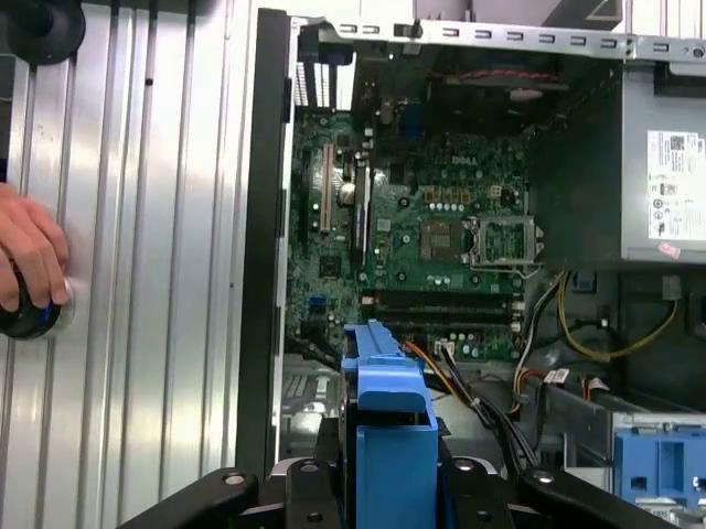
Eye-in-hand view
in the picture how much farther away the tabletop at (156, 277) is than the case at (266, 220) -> 0.170m
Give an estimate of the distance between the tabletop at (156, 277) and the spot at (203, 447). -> 0.181m
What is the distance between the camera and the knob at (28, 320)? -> 0.400m
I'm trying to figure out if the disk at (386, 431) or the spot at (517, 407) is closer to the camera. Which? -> the disk at (386, 431)
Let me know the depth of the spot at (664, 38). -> 0.299m
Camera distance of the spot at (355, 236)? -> 0.425m
